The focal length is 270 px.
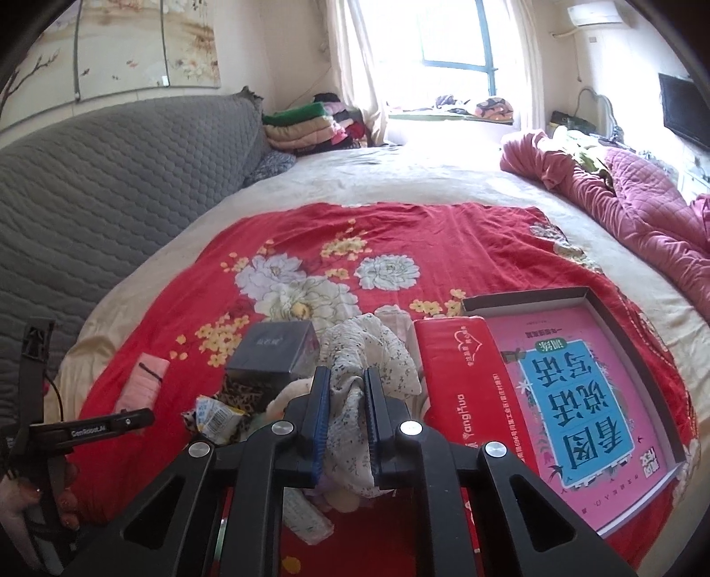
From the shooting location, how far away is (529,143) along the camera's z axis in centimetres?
76.8

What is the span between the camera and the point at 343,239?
0.547 meters

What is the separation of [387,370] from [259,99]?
209.0 cm

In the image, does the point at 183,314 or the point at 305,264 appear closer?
the point at 183,314

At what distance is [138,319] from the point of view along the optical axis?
41.6 centimetres

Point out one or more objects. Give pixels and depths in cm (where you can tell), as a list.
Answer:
- dark box (273, 351): 25.2 cm
- open box (577, 400)
- magenta quilt (621, 195)
- white floral cloth (368, 351): 14.1 cm
- red tissue pack (466, 382): 17.0 cm

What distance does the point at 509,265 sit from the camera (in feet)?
1.341

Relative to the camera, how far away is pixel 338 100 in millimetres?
2090

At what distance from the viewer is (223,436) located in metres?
0.212

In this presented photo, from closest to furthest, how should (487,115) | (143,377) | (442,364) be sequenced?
(442,364) → (143,377) → (487,115)

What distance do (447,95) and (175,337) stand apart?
12.272 ft

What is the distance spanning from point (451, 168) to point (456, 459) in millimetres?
1179

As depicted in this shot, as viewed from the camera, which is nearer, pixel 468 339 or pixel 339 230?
pixel 468 339

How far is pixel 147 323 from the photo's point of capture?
0.392 meters

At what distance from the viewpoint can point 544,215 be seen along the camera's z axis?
536 millimetres

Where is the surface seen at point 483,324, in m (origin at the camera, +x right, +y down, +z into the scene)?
(0.112, 0.017, 0.211)

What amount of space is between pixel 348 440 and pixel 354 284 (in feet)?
1.101

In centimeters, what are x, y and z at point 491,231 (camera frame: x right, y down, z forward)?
(28.5, -14.5, 48.5)
